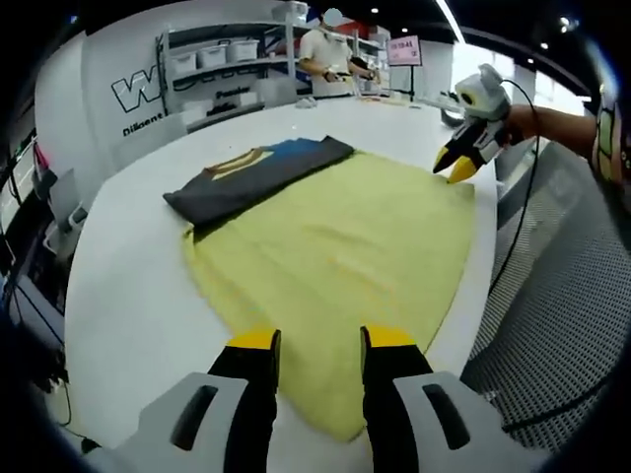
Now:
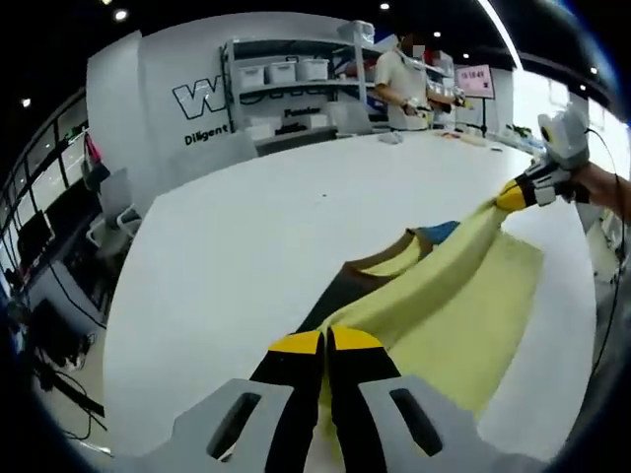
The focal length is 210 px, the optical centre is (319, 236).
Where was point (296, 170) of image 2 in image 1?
[214, 137]
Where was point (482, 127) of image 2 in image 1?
[410, 92]
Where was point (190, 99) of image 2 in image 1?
[128, 91]
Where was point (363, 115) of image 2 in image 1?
[290, 89]
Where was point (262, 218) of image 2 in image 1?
[183, 169]
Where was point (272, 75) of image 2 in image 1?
[203, 60]
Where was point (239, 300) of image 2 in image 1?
[161, 211]
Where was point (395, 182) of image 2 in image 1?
[290, 132]
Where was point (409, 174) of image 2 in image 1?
[305, 126]
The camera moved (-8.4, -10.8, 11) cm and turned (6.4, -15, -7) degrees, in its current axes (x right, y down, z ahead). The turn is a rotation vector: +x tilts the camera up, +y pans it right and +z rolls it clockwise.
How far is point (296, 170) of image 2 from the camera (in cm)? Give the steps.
Same point in image 1: (214, 137)
Lens distortion: too large to triangulate
Estimated depth: about 60.8 cm
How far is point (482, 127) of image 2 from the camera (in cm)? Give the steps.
Same point in image 1: (410, 92)
Lens distortion: too large to triangulate
Estimated depth: about 145.4 cm
